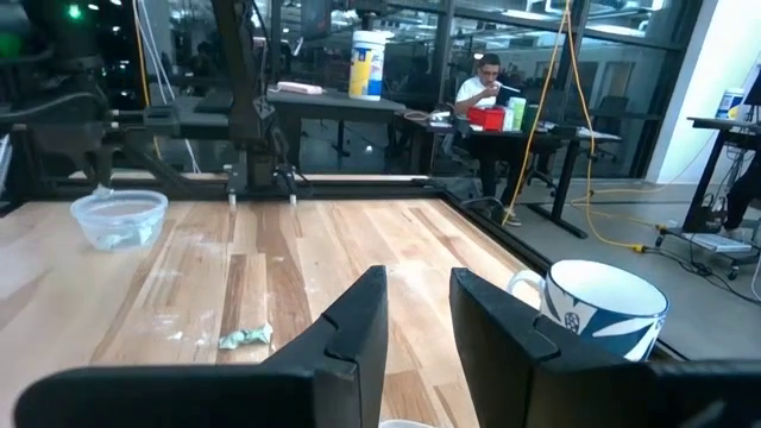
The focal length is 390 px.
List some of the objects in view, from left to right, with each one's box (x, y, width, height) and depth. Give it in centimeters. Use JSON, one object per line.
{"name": "clear plastic bowl", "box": [70, 190, 98, 61], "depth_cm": 47.2}
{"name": "crumpled green wrapper", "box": [219, 323, 54, 27], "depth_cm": 36.4}
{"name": "black desk", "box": [268, 89, 137, 77], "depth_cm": 118.8}
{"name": "black office chair", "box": [440, 75, 39, 124], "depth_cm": 288.7}
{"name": "red box", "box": [467, 107, 38, 24], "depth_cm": 257.3}
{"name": "white and blue mug", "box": [507, 260, 162, 101], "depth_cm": 27.4}
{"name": "black office chair", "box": [524, 88, 40, 108], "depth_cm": 319.1}
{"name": "black office chair", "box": [574, 95, 55, 68], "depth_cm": 414.0}
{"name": "black desk", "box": [655, 118, 106, 161], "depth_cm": 271.0}

